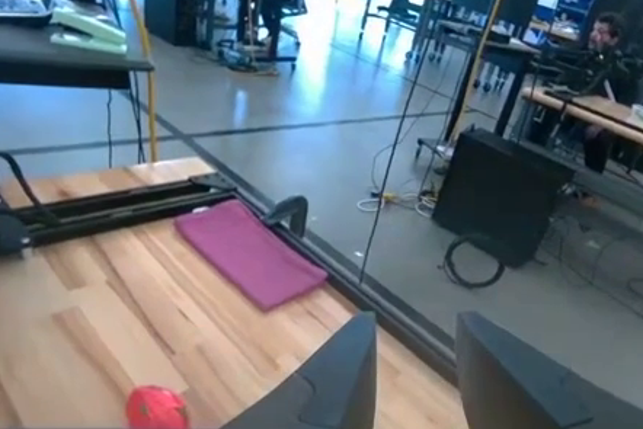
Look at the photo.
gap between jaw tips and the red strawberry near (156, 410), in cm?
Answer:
39.1 cm
